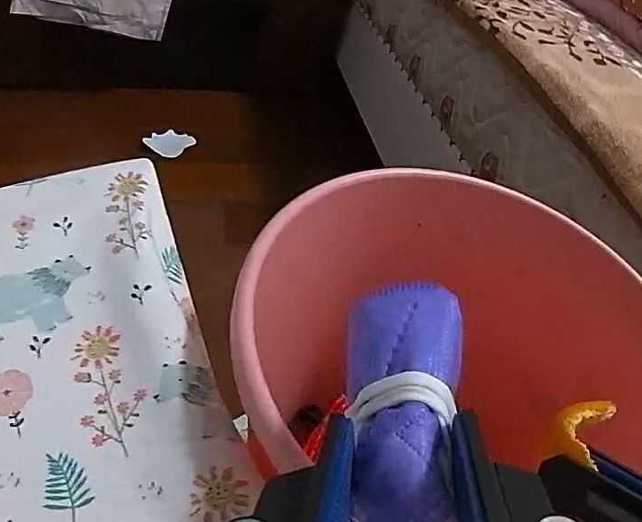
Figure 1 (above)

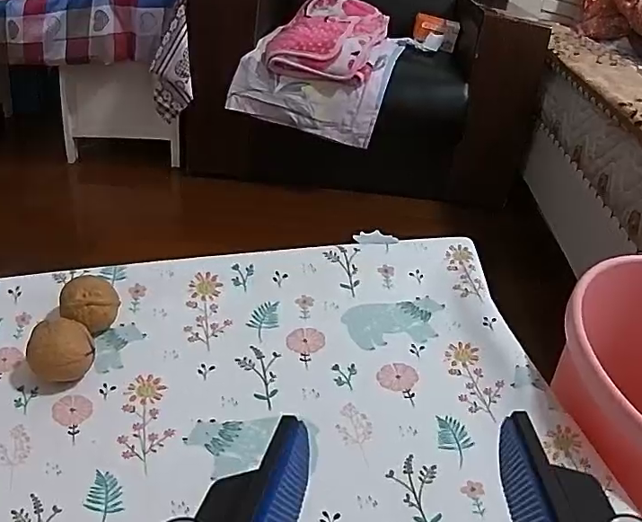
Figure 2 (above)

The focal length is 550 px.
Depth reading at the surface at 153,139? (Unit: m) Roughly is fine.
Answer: 1.55
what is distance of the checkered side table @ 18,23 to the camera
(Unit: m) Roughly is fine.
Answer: 1.28
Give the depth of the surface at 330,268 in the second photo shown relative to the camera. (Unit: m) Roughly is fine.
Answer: 0.37
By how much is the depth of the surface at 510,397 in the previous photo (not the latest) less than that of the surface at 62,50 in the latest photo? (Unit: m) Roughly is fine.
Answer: 0.99
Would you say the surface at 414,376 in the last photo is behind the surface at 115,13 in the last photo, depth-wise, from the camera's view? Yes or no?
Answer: no
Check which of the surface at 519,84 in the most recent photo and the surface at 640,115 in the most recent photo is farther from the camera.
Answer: surface at 519,84 in the most recent photo
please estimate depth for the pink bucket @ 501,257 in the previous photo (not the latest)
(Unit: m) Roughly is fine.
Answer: 0.31
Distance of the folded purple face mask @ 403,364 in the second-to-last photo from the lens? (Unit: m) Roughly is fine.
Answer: 0.13
